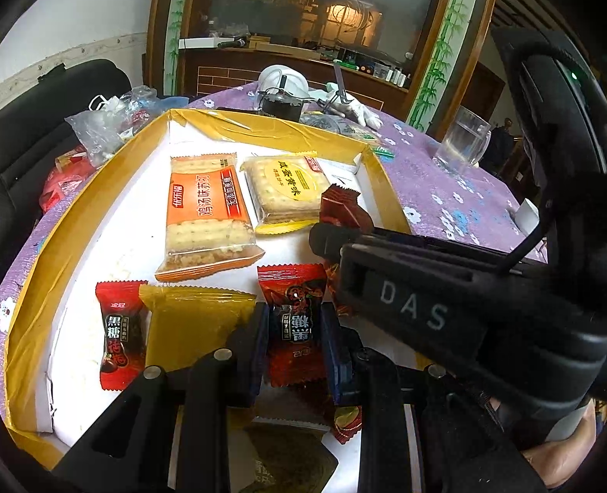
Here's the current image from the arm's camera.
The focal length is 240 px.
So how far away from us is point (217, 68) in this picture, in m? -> Point (217, 68) sits about 0.909 m away.
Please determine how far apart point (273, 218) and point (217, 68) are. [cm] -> That's roughly 123.1 cm.
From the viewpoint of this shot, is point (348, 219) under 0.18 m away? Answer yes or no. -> Yes
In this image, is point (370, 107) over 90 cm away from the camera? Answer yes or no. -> No
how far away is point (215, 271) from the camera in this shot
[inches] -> It's about 5.5 in away.
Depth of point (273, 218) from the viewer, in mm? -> Looks like 170 mm.
